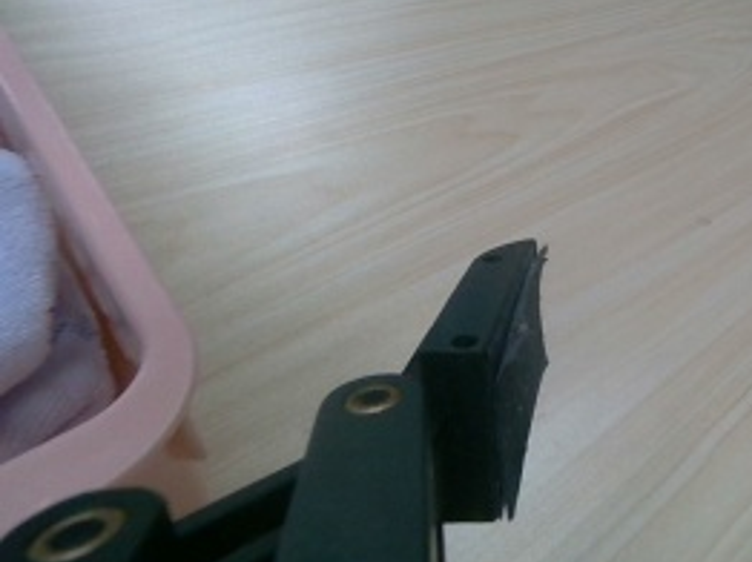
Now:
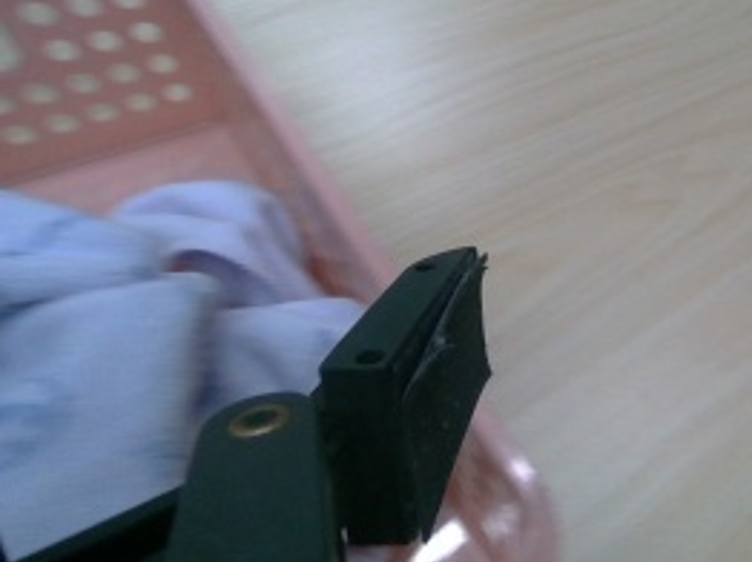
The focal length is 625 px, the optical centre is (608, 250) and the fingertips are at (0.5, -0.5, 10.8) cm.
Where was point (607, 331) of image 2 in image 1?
[418, 257]
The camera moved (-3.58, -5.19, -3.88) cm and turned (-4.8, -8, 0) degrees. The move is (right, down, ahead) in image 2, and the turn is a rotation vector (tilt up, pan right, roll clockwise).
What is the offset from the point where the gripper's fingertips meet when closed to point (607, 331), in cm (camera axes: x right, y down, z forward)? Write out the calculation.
In image 1: (418, 257)
Lens distortion: small
With the camera's turn undone = (418, 257) rotated by (4.8, 8, 0) degrees = (510, 205)
Shift in y = 205 - 331 = -126 px
Pixels from centre = 205 - 250 = -45 px
Depth = (focal length * move down - pixels from centre * move ahead) / shift = (625 * (-5.19) - (-45) * (-3.88)) / (-126) = (-3243.75 - 174.6) / (-126) = -3418.35 / (-126) = 27.1 cm
Right of the camera = (x - centre x) * depth / focal length = (607 - 608) * 27.1 / 625 = 0.0 cm
Down from the camera = (y - centre y) * depth / focal length = (331 - 250) * 27.1 / 625 = 3.5 cm
Offset = (right, down, depth) - fingertips = (0.0, 3.5, 27.1) - (0.5, -0.5, 10.8) = (-0.5, 4.0, 16.3) cm
If I closed now, would that point be between the fingertips? no
